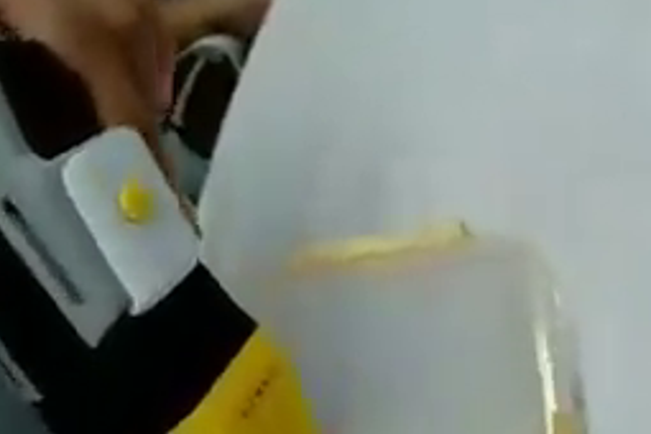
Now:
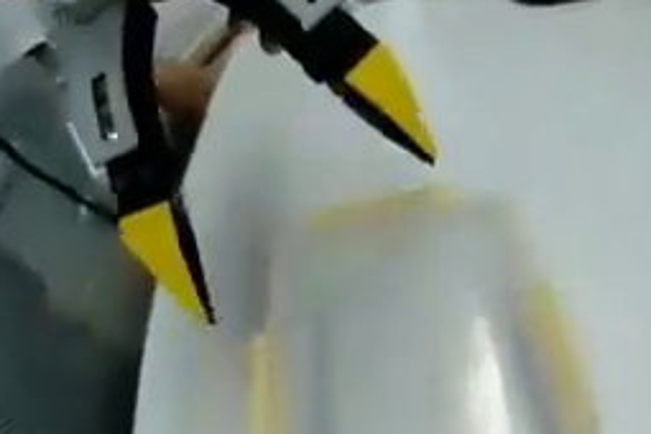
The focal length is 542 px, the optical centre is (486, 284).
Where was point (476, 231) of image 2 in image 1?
[532, 231]
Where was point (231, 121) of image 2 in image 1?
[272, 64]
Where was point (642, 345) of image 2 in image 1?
out of view
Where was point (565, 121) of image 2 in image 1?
out of view
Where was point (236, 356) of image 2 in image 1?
hidden
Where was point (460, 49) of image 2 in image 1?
out of view
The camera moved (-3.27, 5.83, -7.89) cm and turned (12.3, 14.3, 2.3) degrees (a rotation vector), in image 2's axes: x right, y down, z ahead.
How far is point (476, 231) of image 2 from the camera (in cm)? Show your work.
Match in image 1: (532, 231)
Lens distortion: small
Corrected for the turn = (532, 231) rotated by (-12.3, -14.3, -2.3) degrees = (395, 349)
Disparity in y = 349 - 231 = 118 px
Pixels from centre = 349 - 284 = 65 px
Depth = (focal length * move down - pixels from centre * move ahead) / disparity = (542 * 5.83 - 65 * (-7.89)) / 118 = (3159.86 - (-512.85)) / 118 = 3672.71 / 118 = 31.1 cm
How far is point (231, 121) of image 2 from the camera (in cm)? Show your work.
Match in image 1: (272, 64)
Lens distortion: too large to triangulate
Estimated depth ≈ 41.0 cm
